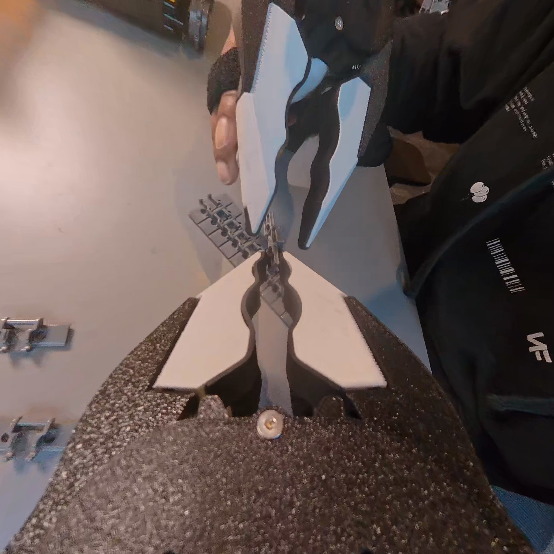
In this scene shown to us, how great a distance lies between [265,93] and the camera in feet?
0.359

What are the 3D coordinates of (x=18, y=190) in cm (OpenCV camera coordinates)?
(-16.1, -5.4, 14.4)

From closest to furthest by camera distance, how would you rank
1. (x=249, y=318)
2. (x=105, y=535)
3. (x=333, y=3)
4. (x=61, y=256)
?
(x=105, y=535), (x=249, y=318), (x=333, y=3), (x=61, y=256)

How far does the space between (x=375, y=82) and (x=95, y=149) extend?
0.642 feet

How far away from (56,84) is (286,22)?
0.183 meters

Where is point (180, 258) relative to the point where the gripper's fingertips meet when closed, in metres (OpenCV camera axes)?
(-0.071, 0.001, 0.017)

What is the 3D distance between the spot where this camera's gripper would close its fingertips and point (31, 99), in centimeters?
20.6

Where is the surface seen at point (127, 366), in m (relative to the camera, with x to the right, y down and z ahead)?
(-0.044, 0.026, 0.069)

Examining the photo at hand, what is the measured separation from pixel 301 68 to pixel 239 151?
0.166 ft

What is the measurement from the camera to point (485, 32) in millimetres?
215

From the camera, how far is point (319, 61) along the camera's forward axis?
135mm

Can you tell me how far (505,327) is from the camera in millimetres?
185

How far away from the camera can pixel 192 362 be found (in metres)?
0.070

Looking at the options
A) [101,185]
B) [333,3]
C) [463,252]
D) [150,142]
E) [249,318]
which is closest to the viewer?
[249,318]

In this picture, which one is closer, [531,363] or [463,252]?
[531,363]

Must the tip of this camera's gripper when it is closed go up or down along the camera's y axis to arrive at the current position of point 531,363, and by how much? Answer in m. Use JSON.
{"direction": "down", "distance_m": 0.079}

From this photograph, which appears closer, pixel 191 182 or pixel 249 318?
pixel 249 318

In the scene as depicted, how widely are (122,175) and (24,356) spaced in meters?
0.128

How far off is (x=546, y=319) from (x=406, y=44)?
0.278 meters

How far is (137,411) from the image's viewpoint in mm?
58

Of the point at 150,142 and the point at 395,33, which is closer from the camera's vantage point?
the point at 150,142

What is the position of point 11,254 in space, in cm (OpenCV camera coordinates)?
(-15.3, -1.3, 13.4)

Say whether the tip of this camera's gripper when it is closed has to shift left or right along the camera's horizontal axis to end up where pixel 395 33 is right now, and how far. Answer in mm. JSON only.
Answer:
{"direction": "right", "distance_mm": 118}

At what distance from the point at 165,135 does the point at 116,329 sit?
161 millimetres

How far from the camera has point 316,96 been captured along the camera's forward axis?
0.153 metres

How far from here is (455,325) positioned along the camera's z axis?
0.697ft

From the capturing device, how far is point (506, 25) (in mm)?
208
